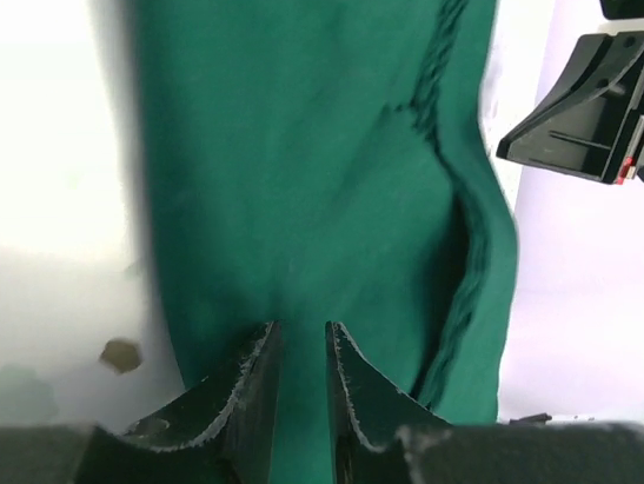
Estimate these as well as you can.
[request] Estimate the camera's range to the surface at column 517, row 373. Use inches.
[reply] I'd say 37.2 in.
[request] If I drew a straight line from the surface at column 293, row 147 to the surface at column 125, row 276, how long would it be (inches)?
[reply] Approximately 2.9 in.
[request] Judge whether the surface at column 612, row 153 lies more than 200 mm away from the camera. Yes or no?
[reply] Yes
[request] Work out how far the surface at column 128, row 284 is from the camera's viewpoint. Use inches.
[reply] 4.4 in, roughly.
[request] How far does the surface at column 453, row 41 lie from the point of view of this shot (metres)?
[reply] Approximately 0.262 m.
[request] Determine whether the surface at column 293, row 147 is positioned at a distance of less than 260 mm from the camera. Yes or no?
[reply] Yes
